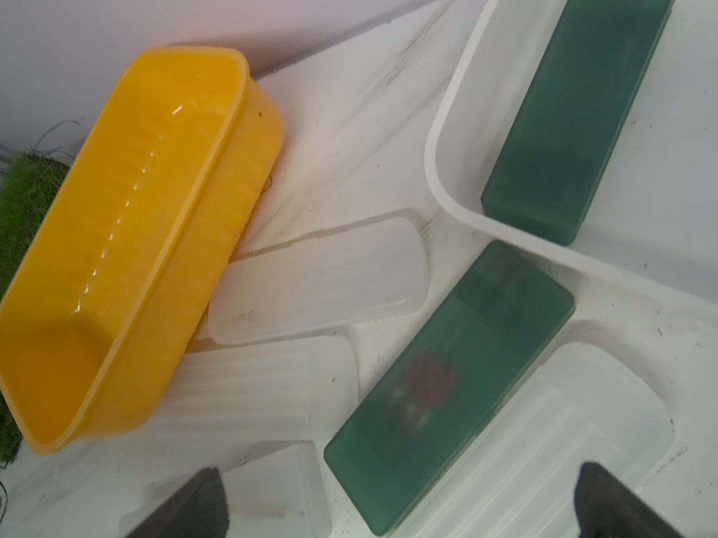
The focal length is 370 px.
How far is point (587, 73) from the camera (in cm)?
25.6
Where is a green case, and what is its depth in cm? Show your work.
Position in the image: (554, 155)
Opposite edges: (536, 71), (628, 110)
Size in the image = sqrt((628 - 536)^2 + (110 - 71)^2) = 100 px
Real size: about 6.9 cm
Distance from the camera = focal length * real size / size in the image = 370 * 6.9 / 100 = 25.5 cm
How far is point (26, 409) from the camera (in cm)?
34.1
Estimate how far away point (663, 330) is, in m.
0.232
